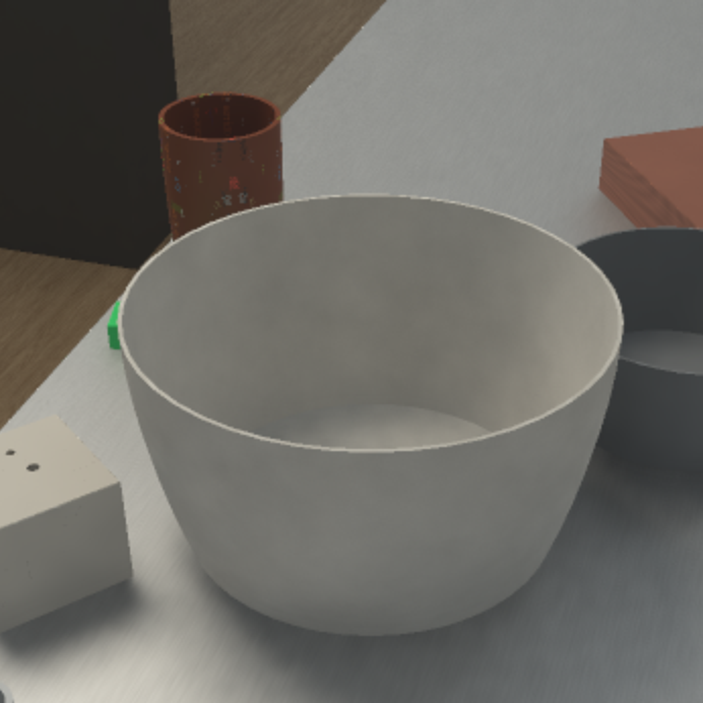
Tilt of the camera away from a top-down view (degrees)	58
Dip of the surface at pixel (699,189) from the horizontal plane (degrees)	0
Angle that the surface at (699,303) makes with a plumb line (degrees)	14
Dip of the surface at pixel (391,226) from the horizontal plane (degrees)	86
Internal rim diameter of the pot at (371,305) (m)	0.228
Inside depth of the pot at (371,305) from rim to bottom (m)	0.118
